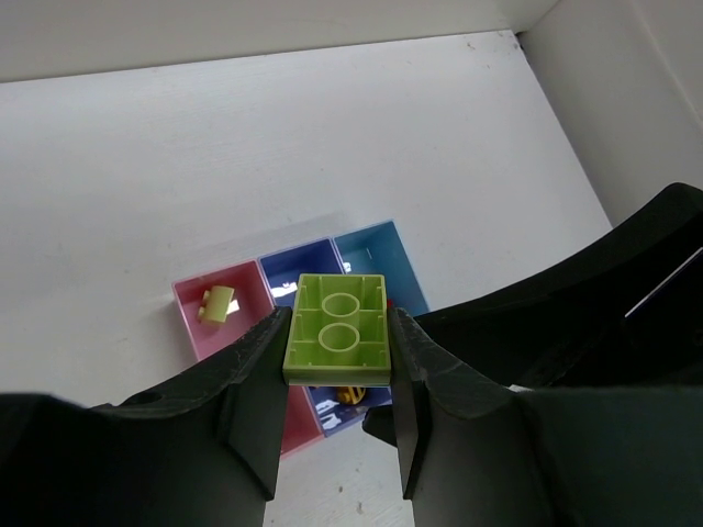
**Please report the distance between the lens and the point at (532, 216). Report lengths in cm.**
The camera is 62.3 cm from the point at (532, 216).

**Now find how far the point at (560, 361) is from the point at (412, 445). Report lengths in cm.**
About 11.2 cm.

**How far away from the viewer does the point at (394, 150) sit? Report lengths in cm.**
That's 55.9 cm.

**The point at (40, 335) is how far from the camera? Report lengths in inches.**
It's roughly 14.3 in from the lens.

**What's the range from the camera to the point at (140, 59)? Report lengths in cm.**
Somewhere near 45.0 cm.

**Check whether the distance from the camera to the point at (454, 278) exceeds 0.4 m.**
yes

